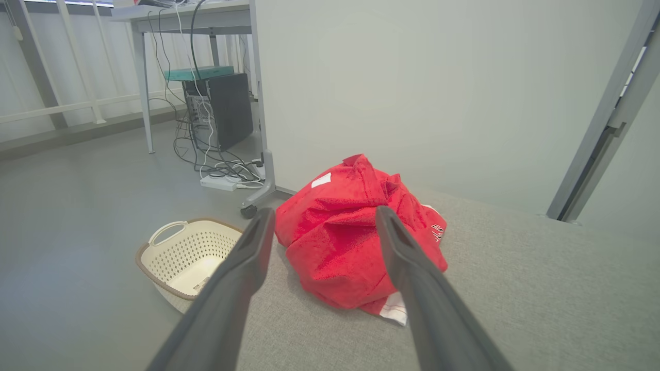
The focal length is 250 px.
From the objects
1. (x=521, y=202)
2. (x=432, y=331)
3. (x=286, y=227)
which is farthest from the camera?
(x=521, y=202)

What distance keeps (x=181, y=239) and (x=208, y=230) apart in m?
0.085

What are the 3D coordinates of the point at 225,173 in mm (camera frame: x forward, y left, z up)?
(1498, 628, 148)

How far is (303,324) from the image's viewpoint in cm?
25.0

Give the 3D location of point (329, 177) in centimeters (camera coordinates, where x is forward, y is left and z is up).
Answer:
(32.1, 0.2, 2.6)

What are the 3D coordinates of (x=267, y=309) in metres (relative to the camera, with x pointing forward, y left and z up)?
(0.266, 0.067, -0.118)

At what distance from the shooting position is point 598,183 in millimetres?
591

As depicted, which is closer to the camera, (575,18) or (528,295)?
(528,295)

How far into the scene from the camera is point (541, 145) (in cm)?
61.2

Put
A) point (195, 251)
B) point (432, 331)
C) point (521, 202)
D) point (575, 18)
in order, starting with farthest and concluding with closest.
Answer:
point (195, 251) → point (521, 202) → point (575, 18) → point (432, 331)

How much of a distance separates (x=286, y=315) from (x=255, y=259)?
0.677ft

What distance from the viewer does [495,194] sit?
714 millimetres

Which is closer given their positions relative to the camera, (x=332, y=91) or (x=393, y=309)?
(x=393, y=309)

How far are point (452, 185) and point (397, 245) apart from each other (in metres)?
0.763

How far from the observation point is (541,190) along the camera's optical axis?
65.3cm

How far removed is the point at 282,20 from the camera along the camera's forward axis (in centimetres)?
80.4

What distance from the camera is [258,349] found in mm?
232

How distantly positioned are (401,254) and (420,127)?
73.6cm

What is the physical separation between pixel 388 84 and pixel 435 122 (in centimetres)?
17.6

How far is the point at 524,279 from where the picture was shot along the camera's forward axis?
0.958 ft

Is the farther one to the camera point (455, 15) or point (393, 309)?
point (455, 15)

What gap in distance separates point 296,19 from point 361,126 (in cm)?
39.2

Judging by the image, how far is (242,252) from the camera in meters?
0.082
